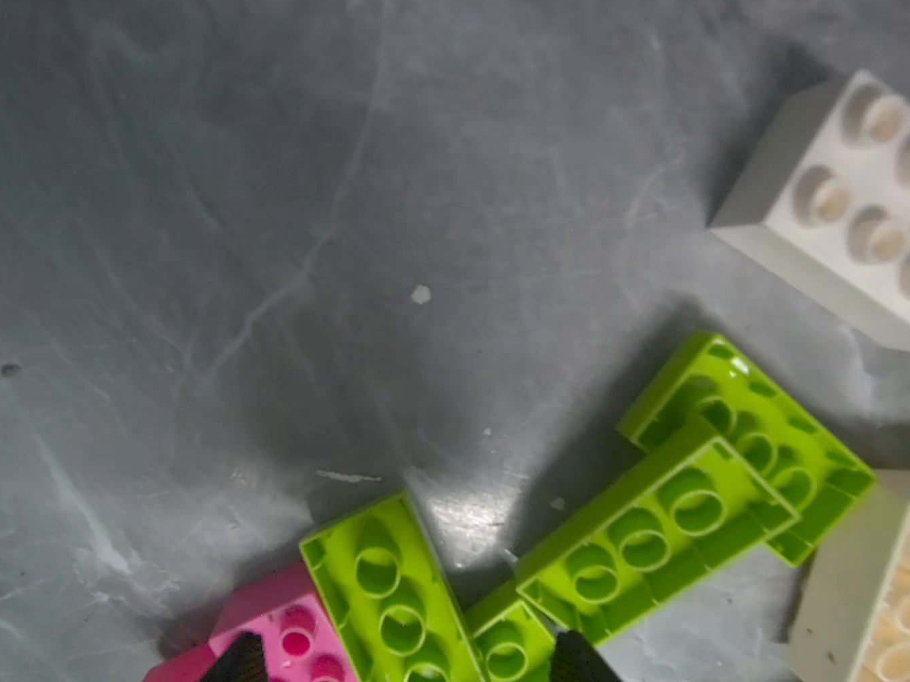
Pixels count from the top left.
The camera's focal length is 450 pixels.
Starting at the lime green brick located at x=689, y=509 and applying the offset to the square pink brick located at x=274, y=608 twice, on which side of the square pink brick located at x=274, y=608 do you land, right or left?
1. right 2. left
2
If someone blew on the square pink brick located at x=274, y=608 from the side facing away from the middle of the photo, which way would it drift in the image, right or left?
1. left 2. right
2
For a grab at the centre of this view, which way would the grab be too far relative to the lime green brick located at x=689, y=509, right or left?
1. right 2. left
2
